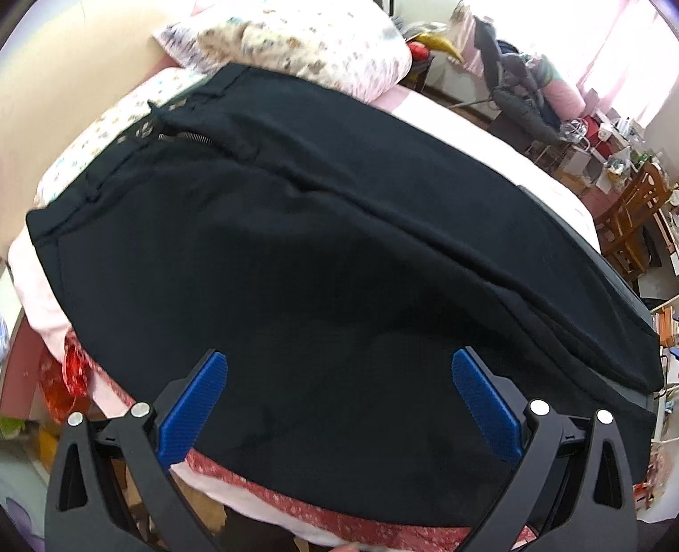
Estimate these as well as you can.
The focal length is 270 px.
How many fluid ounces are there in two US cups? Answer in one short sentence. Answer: Two US cups hold 16 US fluid ounces.
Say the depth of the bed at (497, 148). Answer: 85.7 centimeters.
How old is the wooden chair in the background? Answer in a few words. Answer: Can't tell from the photo.
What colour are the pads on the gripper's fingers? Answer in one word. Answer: Blue
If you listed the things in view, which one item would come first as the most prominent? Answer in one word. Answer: Trousers
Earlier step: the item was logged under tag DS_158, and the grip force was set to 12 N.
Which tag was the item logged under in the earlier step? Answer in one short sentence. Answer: The item was logged under tag DS_158.
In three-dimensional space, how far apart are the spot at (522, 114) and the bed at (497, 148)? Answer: 50.4 centimeters.
